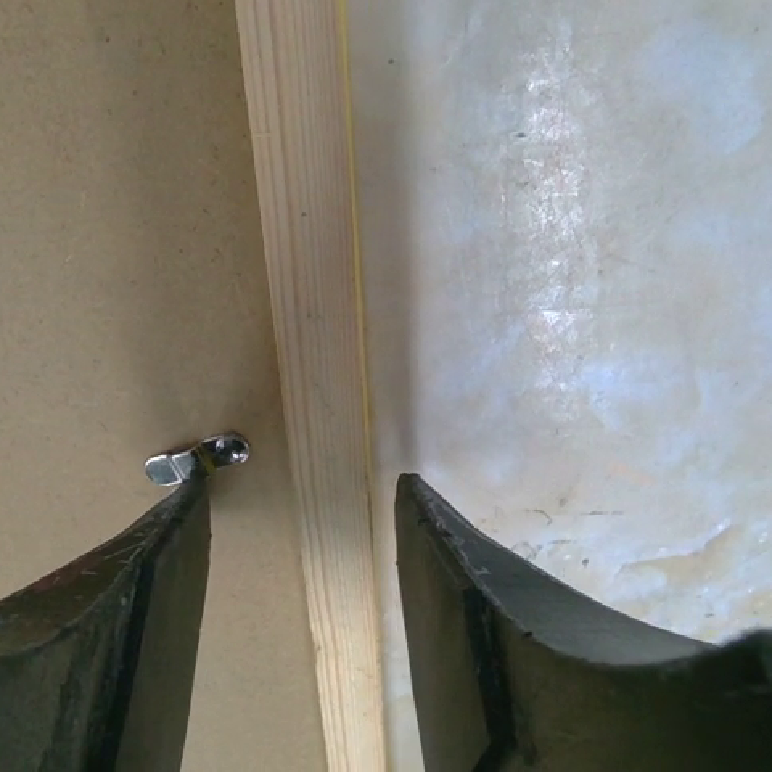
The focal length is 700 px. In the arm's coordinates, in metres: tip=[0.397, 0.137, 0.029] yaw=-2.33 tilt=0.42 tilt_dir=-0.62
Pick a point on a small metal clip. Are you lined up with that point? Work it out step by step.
Small metal clip: at (222, 451)
Going straight down, the gripper lands at: (304, 469)
Gap right in the image ~ -0.018 m
Gap up in the image ~ 0.005 m
Image right, in the arm's axes = (cos(yaw), sin(yaw)) = (cos(-2.33), sin(-2.33)) = (-0.688, -0.725)
Image up, in the arm's axes = (-sin(yaw), cos(yaw)) = (0.725, -0.688)
Move = gap right * image right + gap up * image up = -0.018 * (-0.688, -0.725) + 0.005 * (0.725, -0.688) = (0.016, 0.010) m
New position = tip + move = (0.397, 0.137) + (0.016, 0.010) = (0.413, 0.147) m
Length of the move = sqrt(0.016**2 + 0.010**2) = 0.019 m
Lined up (within 0.02 m)? 0.019 < 0.02, so yes
